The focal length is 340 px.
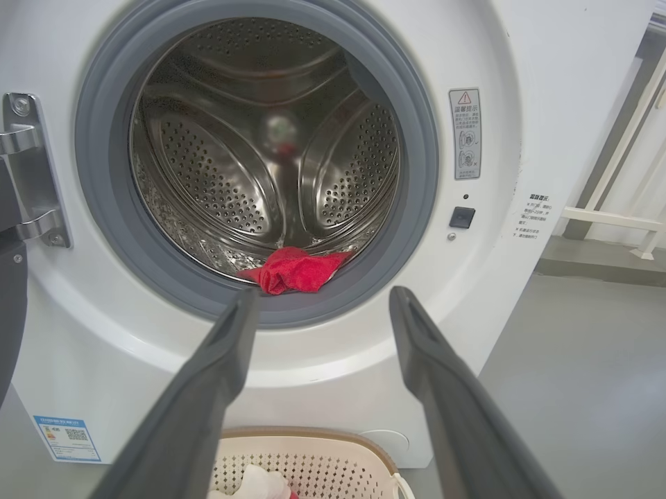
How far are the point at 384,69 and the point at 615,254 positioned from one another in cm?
171.4

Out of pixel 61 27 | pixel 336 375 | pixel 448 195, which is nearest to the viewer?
pixel 61 27

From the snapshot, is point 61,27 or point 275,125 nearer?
point 61,27

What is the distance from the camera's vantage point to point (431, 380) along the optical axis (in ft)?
0.243

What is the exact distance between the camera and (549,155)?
0.311m

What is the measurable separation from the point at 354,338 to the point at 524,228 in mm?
224

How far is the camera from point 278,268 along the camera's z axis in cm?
41.0

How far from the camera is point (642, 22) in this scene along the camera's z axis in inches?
10.42

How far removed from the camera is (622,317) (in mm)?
1150

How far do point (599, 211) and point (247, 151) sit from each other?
1.571m

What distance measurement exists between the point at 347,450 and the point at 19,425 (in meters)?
0.565

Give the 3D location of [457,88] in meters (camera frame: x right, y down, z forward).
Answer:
(0.107, -0.138, 0.295)

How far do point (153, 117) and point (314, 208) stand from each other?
34.5 centimetres

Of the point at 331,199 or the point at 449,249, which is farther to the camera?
the point at 331,199

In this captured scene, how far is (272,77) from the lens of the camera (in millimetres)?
588

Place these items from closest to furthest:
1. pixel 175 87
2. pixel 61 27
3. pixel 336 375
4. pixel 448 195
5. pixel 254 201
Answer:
pixel 61 27, pixel 448 195, pixel 336 375, pixel 175 87, pixel 254 201

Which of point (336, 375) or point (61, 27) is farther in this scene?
point (336, 375)

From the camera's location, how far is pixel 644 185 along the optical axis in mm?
1370

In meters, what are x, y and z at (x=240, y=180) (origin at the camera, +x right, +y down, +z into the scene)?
(-0.185, -0.137, 0.676)

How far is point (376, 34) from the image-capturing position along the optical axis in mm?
269

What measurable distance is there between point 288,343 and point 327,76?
0.451 meters

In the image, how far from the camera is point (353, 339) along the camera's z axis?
0.416m

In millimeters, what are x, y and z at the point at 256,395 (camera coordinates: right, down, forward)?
(-98, 189, 422)
